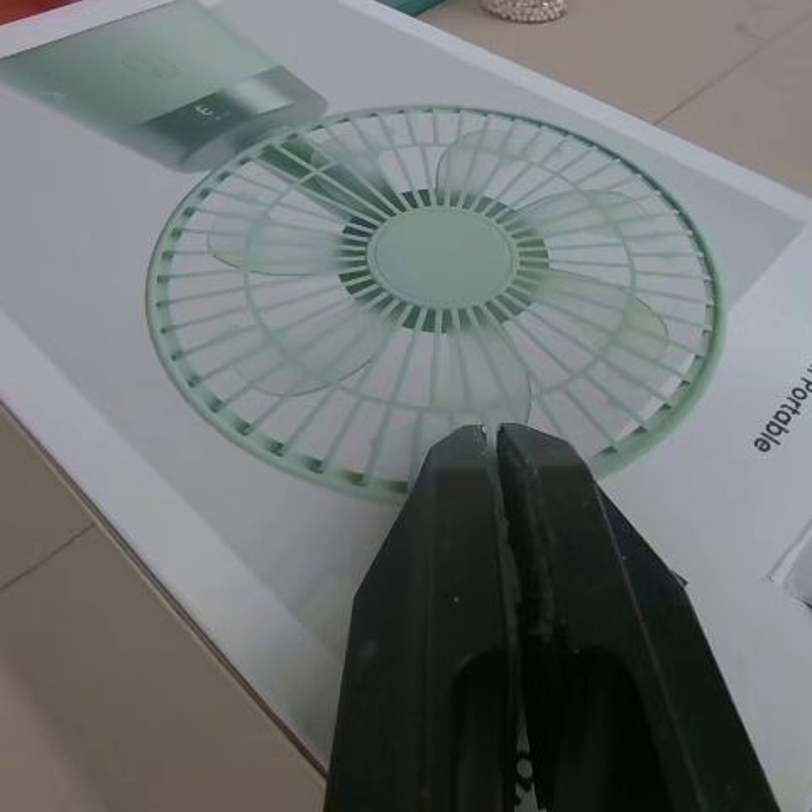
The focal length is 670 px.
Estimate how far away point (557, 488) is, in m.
0.079
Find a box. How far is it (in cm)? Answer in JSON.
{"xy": [161, 186], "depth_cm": 13.7}
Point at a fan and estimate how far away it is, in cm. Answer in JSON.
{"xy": [383, 279], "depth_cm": 12.4}
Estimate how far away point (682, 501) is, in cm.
10.1
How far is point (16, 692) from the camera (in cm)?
15.8
